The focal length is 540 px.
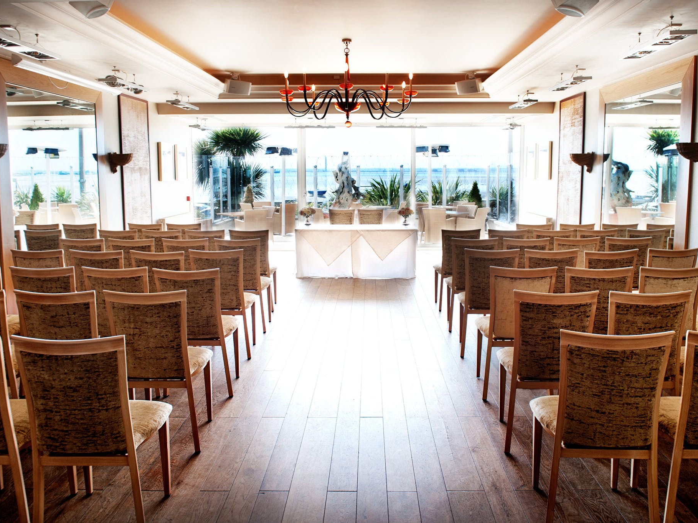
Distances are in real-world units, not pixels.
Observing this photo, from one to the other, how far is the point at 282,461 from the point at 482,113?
860 cm

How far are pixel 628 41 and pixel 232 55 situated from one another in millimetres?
4890

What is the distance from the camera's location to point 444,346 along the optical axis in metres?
4.97

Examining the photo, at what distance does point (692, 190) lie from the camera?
6114 mm

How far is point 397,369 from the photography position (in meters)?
4.35

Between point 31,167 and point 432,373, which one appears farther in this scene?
point 31,167

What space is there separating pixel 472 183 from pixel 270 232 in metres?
4.96

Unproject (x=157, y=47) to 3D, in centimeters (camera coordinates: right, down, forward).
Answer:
(-217, -243, 618)

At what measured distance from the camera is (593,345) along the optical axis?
2.07 meters

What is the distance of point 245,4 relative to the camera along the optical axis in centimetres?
507

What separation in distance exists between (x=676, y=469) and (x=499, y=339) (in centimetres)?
155

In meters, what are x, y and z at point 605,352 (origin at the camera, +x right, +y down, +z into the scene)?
(1.00, 0.35, 2.08)

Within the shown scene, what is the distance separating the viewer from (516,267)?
174 inches

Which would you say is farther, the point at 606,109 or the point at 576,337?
the point at 606,109

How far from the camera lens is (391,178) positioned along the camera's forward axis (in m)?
12.5

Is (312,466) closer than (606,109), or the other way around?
(312,466)

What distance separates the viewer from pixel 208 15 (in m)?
5.49

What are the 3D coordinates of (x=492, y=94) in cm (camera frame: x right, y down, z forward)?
(236, -275, 885)

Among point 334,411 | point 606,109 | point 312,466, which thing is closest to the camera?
point 312,466

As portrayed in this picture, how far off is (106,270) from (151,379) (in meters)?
0.88

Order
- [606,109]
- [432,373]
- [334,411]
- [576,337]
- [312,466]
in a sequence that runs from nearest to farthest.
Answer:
[576,337], [312,466], [334,411], [432,373], [606,109]

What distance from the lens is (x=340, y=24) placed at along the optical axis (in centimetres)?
576

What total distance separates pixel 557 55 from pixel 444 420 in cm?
459
